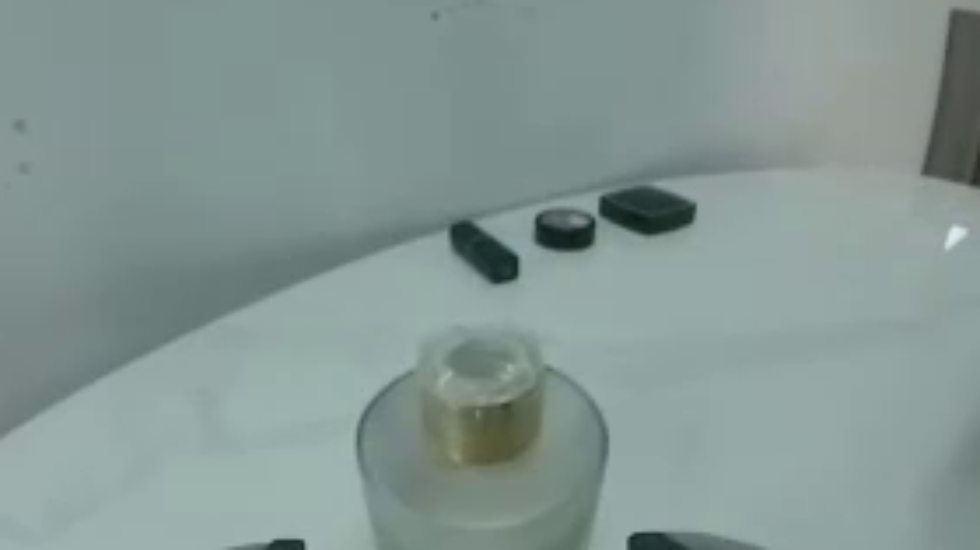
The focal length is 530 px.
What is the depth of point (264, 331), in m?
0.321
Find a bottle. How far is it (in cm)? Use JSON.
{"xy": [481, 516], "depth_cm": 11.5}
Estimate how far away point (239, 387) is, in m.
0.273
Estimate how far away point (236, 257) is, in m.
0.375
